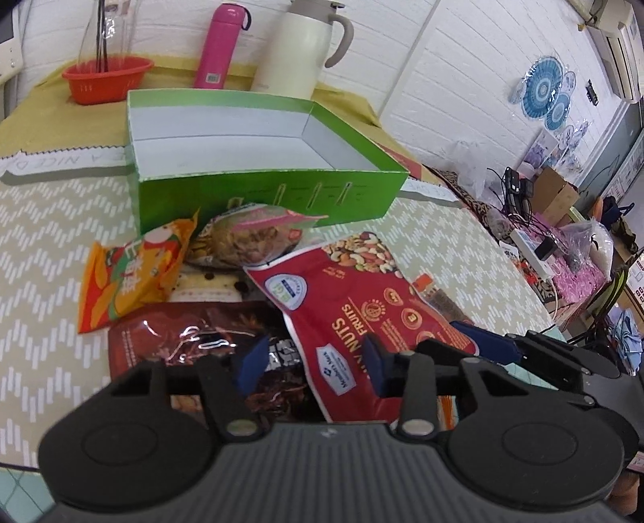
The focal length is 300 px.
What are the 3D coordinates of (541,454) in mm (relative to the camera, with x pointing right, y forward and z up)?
(44, 41, -39)

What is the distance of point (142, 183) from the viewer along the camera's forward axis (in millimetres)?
151

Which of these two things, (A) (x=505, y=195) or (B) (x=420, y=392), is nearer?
(B) (x=420, y=392)

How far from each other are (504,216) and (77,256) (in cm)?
111.1

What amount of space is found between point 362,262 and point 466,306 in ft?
0.548

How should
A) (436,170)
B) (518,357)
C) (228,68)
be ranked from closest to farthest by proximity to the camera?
(518,357) → (228,68) → (436,170)

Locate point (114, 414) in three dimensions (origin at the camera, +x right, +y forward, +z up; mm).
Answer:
(-53, 52, -36)

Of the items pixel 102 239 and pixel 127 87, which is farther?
pixel 127 87

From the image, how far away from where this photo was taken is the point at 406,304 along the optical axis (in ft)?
0.613

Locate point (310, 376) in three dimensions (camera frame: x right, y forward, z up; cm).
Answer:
(-1.1, 14.9, -5.7)

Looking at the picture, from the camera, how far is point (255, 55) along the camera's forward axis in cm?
52.4

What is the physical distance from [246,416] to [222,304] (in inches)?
4.79

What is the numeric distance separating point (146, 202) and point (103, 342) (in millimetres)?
93

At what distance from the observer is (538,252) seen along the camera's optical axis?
0.732 meters

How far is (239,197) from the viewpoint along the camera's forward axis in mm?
210

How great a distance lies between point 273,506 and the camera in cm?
3.7

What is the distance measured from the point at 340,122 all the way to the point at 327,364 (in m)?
0.344

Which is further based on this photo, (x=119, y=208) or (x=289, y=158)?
(x=289, y=158)

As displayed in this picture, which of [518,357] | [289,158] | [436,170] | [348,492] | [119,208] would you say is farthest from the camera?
[436,170]

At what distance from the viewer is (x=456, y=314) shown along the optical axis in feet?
0.924

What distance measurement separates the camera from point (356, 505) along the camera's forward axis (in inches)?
1.51

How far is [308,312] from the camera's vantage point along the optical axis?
175mm

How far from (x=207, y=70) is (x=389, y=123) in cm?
53.8
